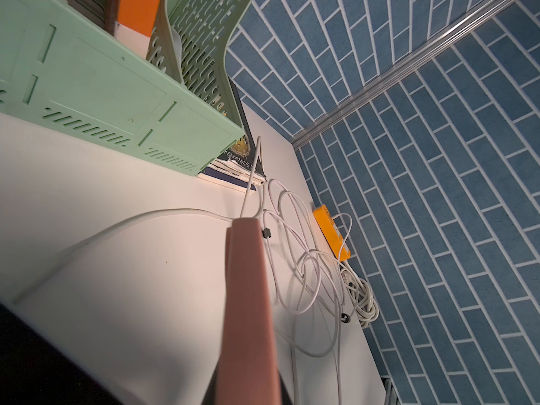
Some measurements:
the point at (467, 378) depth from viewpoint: 21.0 in
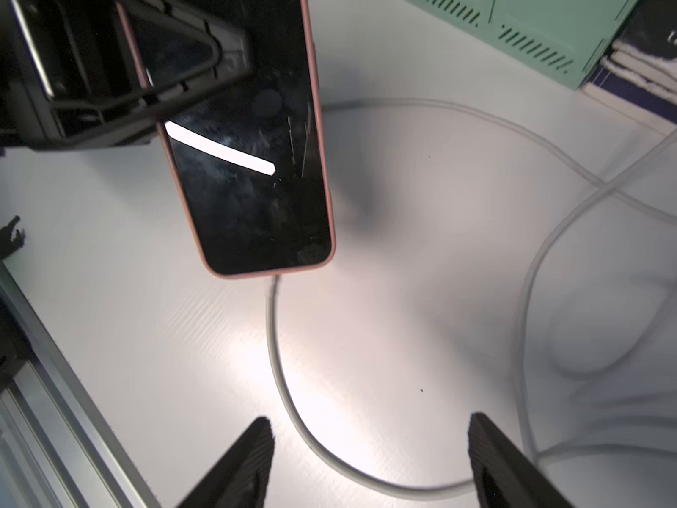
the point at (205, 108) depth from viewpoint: 4.8 in
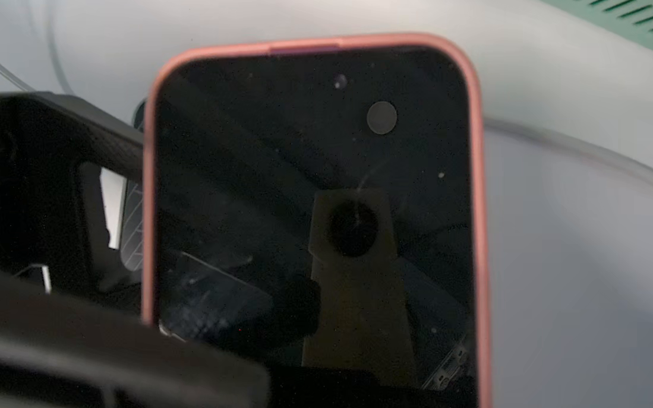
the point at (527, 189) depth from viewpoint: 7.1 in
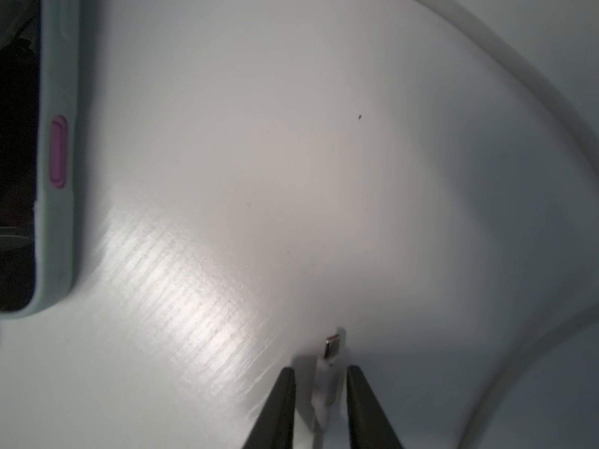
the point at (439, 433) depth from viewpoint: 3.8 in
